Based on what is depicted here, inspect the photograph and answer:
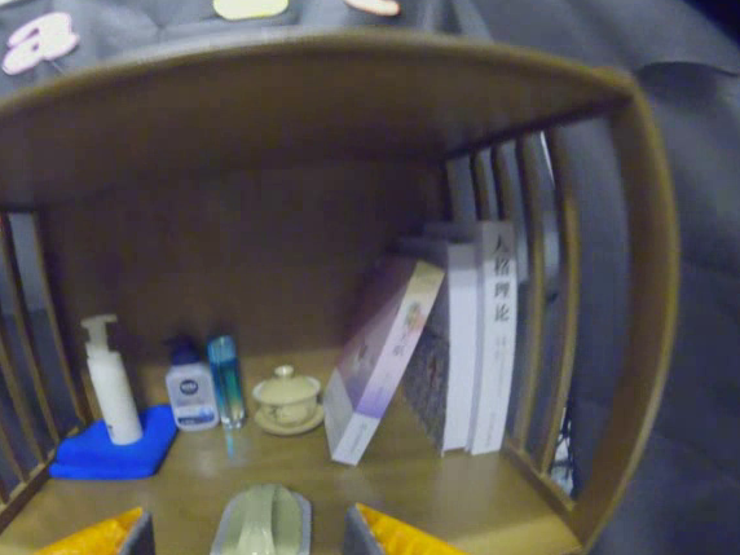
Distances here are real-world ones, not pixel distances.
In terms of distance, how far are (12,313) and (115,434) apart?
21.6 cm

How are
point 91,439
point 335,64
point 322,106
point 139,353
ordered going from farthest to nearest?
point 139,353 → point 91,439 → point 322,106 → point 335,64

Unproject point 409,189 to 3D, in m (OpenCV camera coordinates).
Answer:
(0.056, -0.132, 0.537)

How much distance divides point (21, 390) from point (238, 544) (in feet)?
1.07

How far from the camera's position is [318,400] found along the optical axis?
531 mm

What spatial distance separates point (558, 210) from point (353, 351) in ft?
0.96

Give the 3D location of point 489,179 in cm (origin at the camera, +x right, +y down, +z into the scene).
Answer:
(13.4, -12.4, 42.7)

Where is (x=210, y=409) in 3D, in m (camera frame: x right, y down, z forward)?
(-0.197, 0.189, 0.471)

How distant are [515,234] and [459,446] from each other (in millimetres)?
256

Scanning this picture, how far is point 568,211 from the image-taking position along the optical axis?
0.998 feet

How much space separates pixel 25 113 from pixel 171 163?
0.22 m

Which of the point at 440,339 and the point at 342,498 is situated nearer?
the point at 342,498

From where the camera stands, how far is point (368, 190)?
0.52 meters

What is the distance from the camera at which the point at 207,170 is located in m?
0.44

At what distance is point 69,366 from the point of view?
0.43 m

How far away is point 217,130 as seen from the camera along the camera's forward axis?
0.965 feet

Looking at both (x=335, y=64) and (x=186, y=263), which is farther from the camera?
(x=186, y=263)

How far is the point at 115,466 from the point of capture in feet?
1.12

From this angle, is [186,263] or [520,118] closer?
[520,118]

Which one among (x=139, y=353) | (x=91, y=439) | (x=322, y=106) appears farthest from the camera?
(x=139, y=353)

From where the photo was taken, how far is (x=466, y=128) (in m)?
0.36

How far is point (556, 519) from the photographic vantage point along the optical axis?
0.908 ft

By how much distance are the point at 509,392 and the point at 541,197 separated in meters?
0.23
